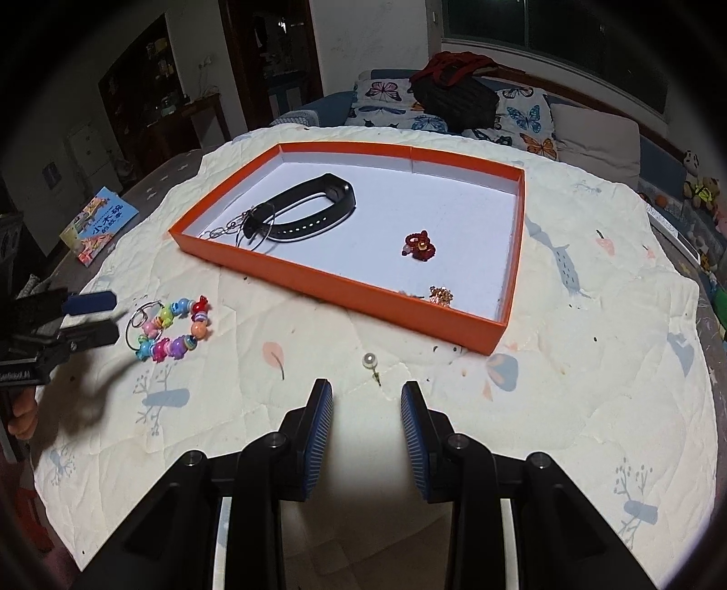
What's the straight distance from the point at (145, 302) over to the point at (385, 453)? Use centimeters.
roughly 24.4cm
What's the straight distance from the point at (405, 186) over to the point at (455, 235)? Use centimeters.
roughly 8.8cm
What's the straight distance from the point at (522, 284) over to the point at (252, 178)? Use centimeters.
roughly 31.2cm
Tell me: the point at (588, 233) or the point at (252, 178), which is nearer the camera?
Pretty sure it's the point at (588, 233).
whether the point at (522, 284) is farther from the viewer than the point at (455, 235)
no
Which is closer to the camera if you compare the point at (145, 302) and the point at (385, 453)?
The point at (385, 453) is nearer.
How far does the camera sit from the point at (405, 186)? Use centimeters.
About 25.0cm from the camera.
